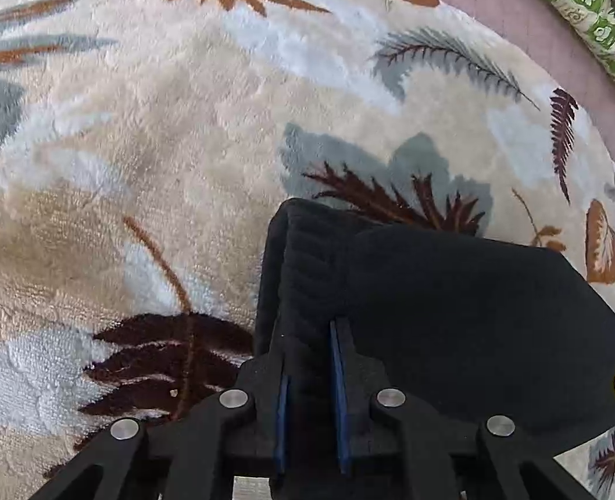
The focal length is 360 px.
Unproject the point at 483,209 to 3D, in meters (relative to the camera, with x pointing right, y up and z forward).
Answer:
(0.118, 0.027, 0.218)

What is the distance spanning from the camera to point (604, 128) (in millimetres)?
402

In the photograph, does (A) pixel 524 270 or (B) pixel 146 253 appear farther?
(A) pixel 524 270

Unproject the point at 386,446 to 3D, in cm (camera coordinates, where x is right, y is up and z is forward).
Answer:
(1.7, -4.2, 6.8)

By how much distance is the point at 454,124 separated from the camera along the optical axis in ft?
0.749

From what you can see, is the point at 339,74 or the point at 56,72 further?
the point at 339,74

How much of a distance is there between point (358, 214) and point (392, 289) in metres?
0.045

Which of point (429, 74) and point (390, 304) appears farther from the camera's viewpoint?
point (429, 74)

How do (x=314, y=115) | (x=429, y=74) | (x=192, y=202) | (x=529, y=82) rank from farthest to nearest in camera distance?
(x=529, y=82) > (x=429, y=74) > (x=314, y=115) > (x=192, y=202)

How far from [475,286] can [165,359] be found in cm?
14.0

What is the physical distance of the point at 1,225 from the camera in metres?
0.091

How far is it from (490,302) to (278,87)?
0.153 meters

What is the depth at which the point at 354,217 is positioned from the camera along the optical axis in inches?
6.03

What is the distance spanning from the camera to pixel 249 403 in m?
0.077

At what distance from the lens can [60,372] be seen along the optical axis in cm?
9.2

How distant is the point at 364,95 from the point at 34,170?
17.6 cm

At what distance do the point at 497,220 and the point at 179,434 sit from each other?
0.230 metres

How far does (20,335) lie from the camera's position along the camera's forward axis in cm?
8.8

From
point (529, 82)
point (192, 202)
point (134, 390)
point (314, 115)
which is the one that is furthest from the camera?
point (529, 82)

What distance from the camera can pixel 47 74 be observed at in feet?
0.372

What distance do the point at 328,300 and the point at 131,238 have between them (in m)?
0.074

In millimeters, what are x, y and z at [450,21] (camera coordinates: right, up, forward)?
(148, 233, 292)

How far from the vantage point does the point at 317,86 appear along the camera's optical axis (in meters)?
0.181
